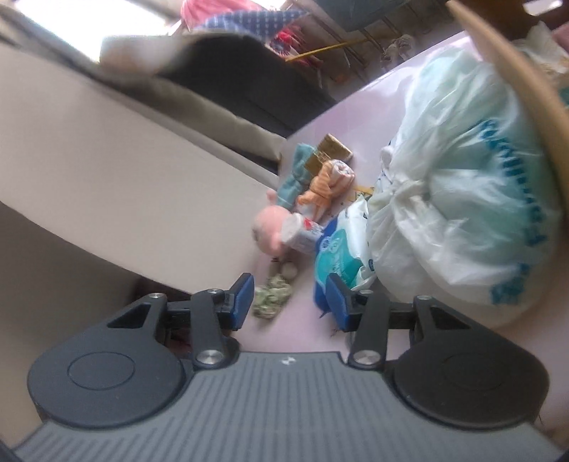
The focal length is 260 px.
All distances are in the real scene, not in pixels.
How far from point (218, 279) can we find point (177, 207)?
6.25 inches

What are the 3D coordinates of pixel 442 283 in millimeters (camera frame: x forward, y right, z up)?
(179, 119, -44)

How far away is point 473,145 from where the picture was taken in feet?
0.54

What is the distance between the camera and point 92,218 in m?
0.35

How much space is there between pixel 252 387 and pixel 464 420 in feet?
0.15

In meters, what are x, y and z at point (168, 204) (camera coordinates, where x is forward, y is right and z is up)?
(0.452, -0.222, 0.041)

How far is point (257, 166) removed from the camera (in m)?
0.61

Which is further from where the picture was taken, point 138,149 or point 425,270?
point 138,149

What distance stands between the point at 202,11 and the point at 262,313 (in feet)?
5.59

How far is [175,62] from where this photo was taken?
1.672ft

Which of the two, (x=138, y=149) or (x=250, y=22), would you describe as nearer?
(x=138, y=149)

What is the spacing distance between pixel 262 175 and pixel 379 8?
1080 mm

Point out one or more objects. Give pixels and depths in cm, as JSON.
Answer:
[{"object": "bag", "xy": [462, 185], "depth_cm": 17.6}]

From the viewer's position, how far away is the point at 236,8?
113.6cm

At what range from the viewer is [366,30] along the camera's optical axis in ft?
3.55

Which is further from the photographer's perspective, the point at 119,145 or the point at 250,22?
the point at 250,22

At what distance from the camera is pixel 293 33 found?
125.6 cm

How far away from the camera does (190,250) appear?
0.47m
